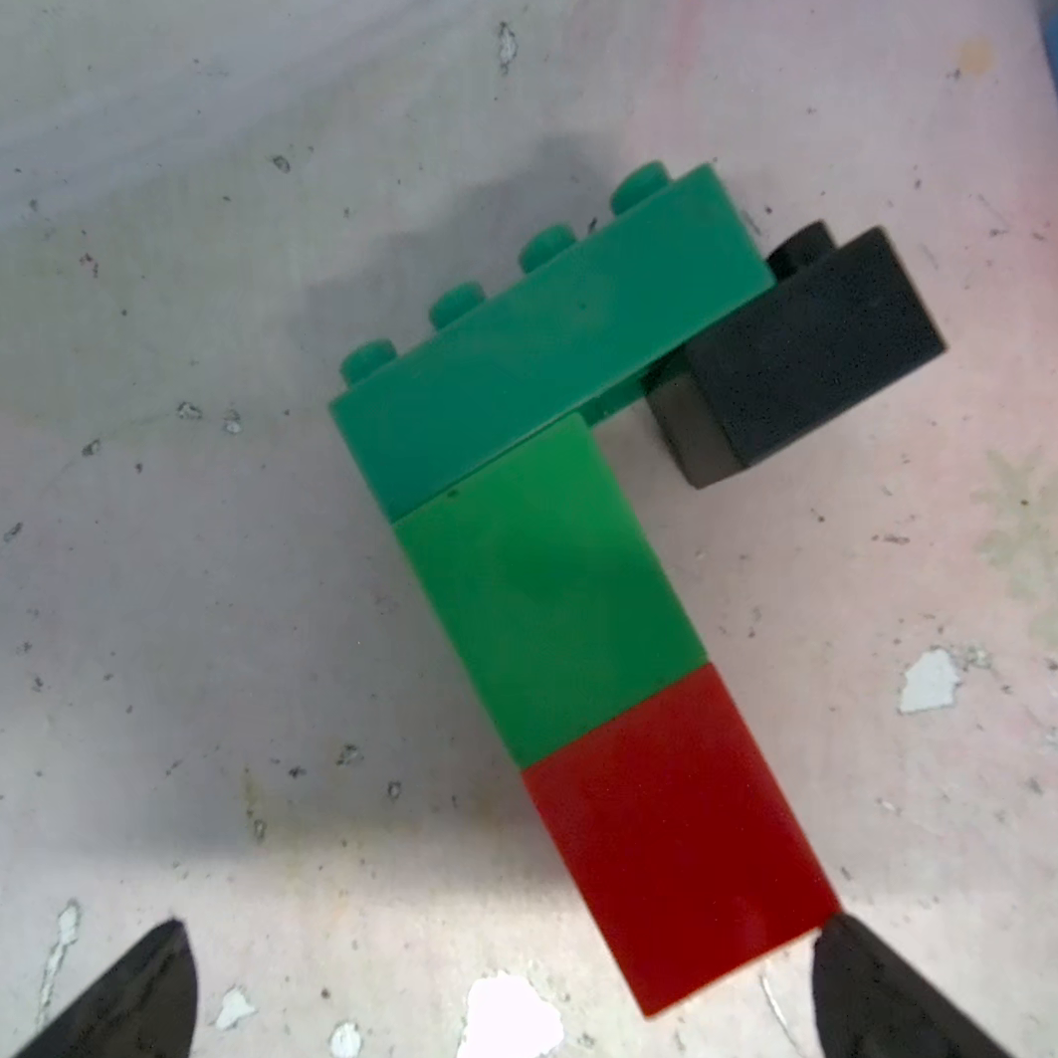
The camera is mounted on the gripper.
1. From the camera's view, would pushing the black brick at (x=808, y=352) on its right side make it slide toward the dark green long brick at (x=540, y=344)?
yes
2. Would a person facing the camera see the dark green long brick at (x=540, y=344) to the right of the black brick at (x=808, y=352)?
yes
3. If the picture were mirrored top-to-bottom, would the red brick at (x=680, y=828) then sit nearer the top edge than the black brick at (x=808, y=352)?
yes
